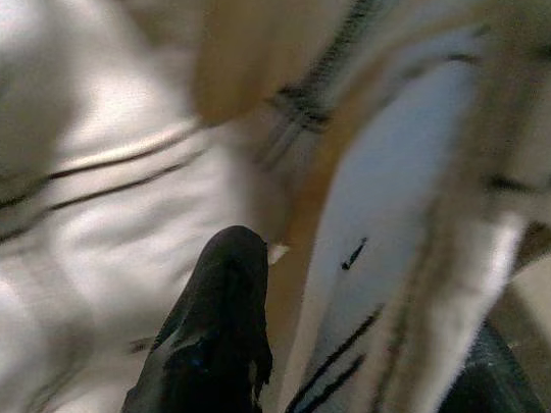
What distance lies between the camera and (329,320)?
0.069m

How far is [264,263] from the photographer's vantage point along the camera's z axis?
0.084m

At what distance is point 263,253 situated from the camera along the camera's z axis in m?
0.086

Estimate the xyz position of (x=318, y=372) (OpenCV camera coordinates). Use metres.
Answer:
(0.007, 0.027, 0.065)

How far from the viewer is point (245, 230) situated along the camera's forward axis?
0.088 m

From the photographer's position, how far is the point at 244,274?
0.243 ft

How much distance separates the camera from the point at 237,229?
88 millimetres

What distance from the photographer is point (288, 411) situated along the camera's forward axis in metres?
0.071

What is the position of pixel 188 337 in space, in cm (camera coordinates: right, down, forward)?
(-1.3, 2.0, 6.2)

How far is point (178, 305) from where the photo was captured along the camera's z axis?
0.071 metres

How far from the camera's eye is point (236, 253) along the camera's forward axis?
0.079m
